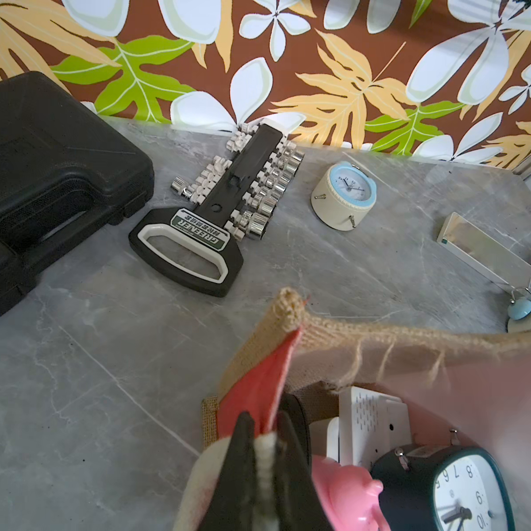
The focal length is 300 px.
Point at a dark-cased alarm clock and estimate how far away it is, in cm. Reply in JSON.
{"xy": [444, 485], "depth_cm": 19.3}
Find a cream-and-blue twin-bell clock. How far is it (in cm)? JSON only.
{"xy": [344, 196], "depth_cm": 41.1}
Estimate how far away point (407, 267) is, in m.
0.459
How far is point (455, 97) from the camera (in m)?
0.544
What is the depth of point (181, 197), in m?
0.397
